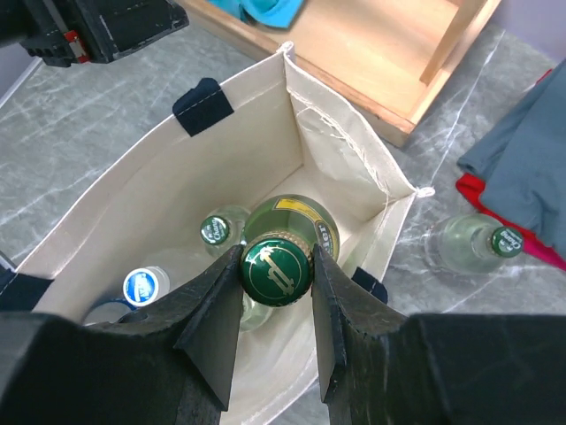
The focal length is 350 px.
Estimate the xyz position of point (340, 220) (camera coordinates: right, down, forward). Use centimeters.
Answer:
(6.8, 1.3, 46.9)

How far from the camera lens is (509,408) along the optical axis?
0.03 m

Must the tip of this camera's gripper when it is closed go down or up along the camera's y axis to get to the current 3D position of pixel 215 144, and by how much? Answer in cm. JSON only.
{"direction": "up", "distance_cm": 7.4}

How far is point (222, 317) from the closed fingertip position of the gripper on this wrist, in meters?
0.08

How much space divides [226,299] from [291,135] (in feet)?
0.96

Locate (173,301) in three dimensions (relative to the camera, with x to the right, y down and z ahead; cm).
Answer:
(-2.8, 2.2, 8.4)

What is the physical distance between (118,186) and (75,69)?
1.330ft

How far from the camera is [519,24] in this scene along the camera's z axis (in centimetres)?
47.1

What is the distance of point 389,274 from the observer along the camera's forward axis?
462 millimetres

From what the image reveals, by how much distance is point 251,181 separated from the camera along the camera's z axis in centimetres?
41.9

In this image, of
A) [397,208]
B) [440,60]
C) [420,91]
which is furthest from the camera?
[420,91]

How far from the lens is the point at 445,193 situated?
0.47 metres

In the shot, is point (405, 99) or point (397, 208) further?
point (405, 99)

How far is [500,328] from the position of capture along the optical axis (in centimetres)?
3.4

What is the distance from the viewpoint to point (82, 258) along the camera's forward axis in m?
0.27

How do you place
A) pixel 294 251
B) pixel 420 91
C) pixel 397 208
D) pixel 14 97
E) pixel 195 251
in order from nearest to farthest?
pixel 294 251
pixel 397 208
pixel 195 251
pixel 420 91
pixel 14 97

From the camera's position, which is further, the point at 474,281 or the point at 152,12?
the point at 474,281

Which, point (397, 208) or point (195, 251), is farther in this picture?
point (195, 251)

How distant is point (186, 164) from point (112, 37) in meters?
0.11

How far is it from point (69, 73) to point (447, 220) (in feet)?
1.93

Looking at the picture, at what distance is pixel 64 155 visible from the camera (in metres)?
0.52

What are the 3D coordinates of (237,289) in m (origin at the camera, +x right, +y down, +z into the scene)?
(-0.014, 0.022, 0.095)

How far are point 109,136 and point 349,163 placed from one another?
0.41 metres

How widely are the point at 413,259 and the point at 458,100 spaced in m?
0.23

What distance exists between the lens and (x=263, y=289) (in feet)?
0.31

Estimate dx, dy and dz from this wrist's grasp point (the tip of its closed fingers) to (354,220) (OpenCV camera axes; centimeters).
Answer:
(9.1, -0.5, 31.2)

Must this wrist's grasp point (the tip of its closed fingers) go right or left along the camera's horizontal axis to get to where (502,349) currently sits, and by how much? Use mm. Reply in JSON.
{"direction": "right", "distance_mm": 26}
